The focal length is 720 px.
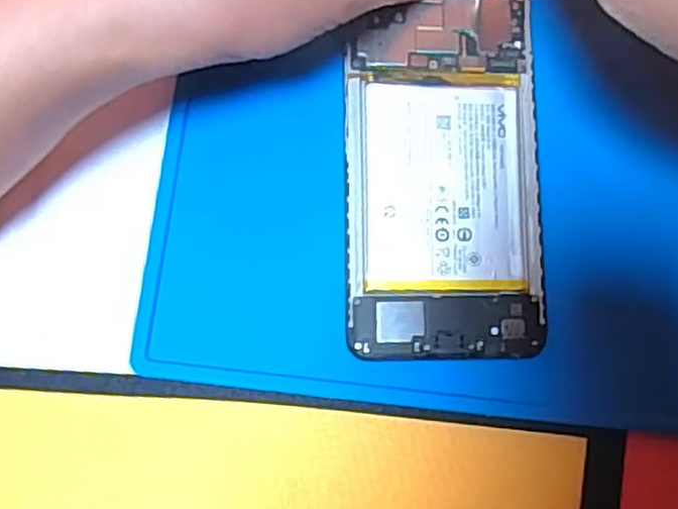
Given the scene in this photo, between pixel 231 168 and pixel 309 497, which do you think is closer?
pixel 309 497

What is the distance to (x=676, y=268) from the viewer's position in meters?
0.259

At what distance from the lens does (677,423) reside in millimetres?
247

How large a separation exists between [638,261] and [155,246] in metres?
0.177

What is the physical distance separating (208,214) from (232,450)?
8.6cm

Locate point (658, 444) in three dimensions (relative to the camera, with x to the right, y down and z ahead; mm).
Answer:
(117, 69, 247)

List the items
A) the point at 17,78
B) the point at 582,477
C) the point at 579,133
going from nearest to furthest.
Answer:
the point at 17,78
the point at 582,477
the point at 579,133

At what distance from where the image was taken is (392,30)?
27.2 centimetres

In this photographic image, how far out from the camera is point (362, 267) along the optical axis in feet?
0.834

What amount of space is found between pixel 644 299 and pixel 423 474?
0.343 ft

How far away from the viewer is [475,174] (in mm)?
260

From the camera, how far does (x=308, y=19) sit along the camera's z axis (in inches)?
9.03

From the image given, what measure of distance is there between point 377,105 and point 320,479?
135mm

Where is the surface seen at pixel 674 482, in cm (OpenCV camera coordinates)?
(12.2, 8.2, 24.4)

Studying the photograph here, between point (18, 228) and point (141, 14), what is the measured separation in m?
0.102

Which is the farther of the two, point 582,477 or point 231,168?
point 231,168

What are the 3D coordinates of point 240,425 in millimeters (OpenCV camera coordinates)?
(-34, 61, 256)

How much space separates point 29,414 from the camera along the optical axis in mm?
259

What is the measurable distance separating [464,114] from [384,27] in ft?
0.145

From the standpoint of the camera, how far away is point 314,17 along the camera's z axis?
9.07 inches

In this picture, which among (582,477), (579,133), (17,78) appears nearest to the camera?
(17,78)

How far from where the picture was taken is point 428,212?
0.847 ft

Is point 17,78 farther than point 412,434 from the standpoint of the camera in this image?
No
